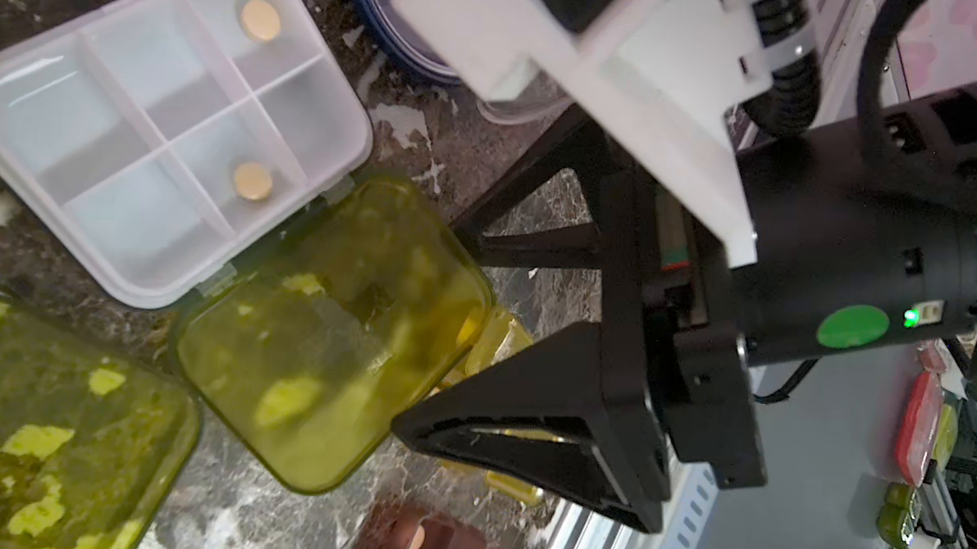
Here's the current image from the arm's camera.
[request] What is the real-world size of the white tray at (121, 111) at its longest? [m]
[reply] Around 0.093 m.
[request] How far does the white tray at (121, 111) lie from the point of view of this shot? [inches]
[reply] Around 5.8 in.
